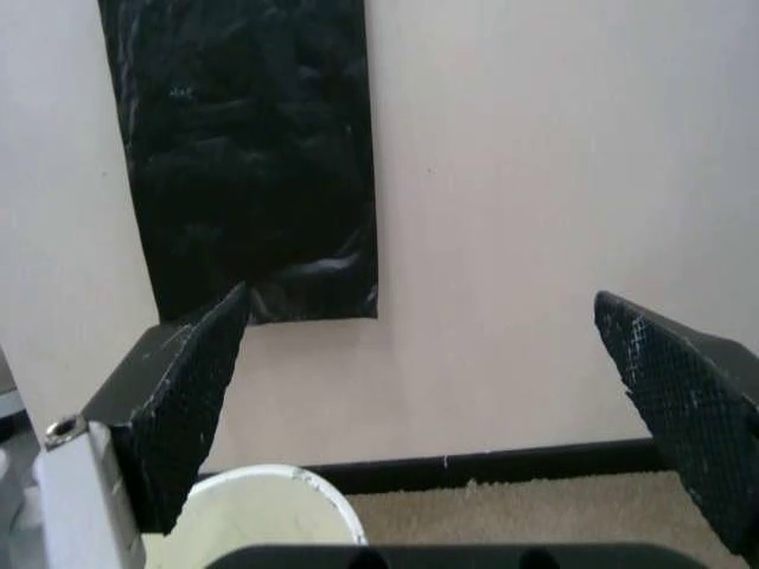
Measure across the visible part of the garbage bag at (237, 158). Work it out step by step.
Actual size ≈ 32.5 cm
Opposite edges: (127, 164), (371, 151)
Size in pixels = √((371 - 127)² + (164 - 151)²) = 244 px
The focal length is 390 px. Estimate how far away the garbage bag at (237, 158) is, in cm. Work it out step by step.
Depth = focal length · actual size / size in pixels = 390 · 32.5 / 244 = 51.9 cm
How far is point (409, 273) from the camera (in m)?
0.596
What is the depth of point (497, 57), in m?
0.507
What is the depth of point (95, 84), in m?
0.544
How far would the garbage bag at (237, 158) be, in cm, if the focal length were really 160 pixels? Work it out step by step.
Depth = focal length · actual size / size in pixels = 160 · 32.5 / 244 = 21.3 cm
